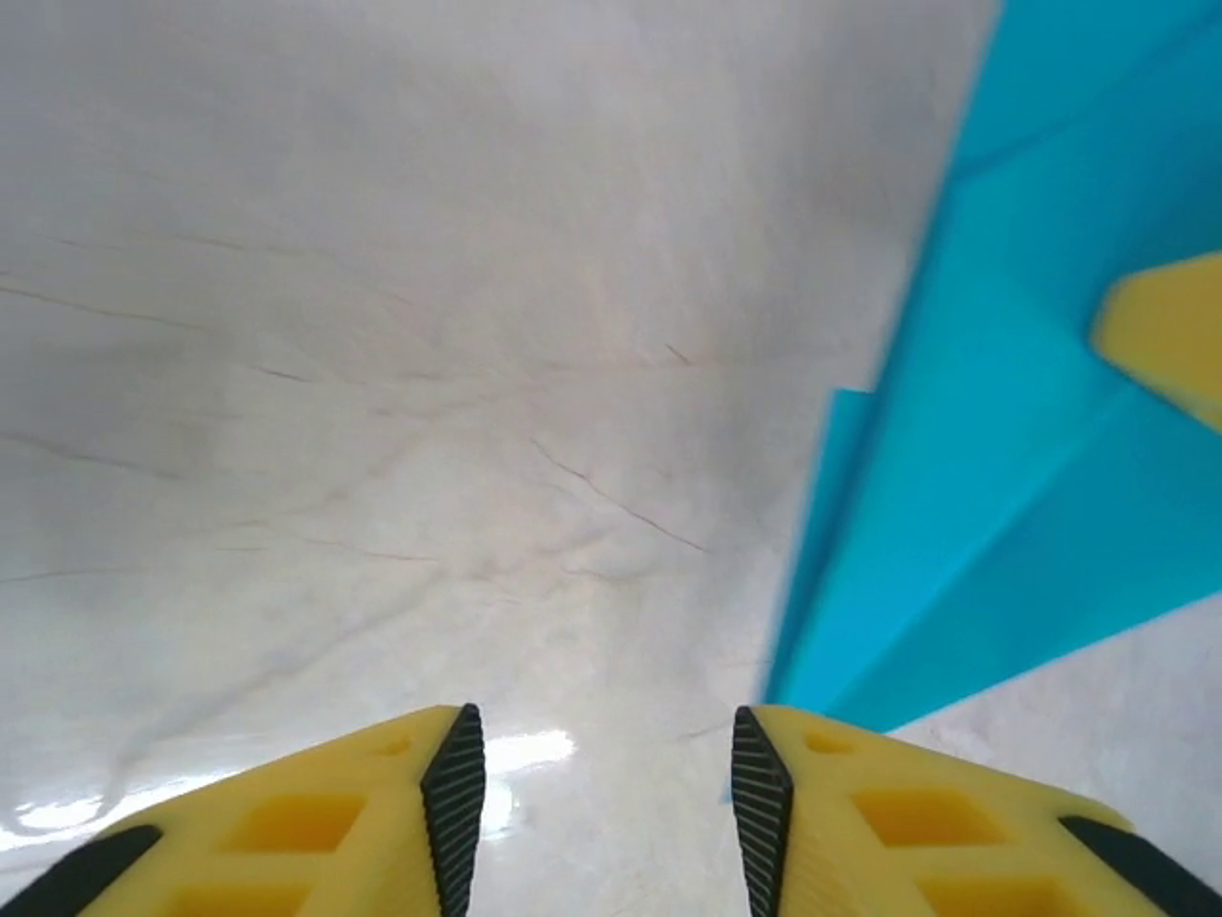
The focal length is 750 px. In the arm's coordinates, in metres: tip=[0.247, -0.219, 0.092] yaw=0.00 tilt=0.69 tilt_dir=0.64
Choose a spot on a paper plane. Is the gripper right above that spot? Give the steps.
Paper plane: pixel (993, 497)
Where the gripper would land: (403, 611)
Gap right in the image ≈ 0.103 m
Gap up in the image ≈ 0.023 m
Image right, in the arm's axes = (cos(yaw), sin(yaw)) = (cos(0.00), sin(0.00)) = (1.000, 0.000)
Image up, in the arm's axes = (-sin(yaw), cos(yaw)) = (0.000, 1.000)
Move = gap right × image right + gap up × image up = 0.103 × (1.000, 0.000) + 0.023 × (0.000, 1.000) = (0.103, 0.023) m
Target = tip + move = (0.247, -0.219) + (0.103, 0.023) = (0.350, -0.196) m
Length of the move = √(0.103² + 0.023²) = 0.106 m
Lined up (within 0.02 m)? 0.106 ≥ 0.02, so no
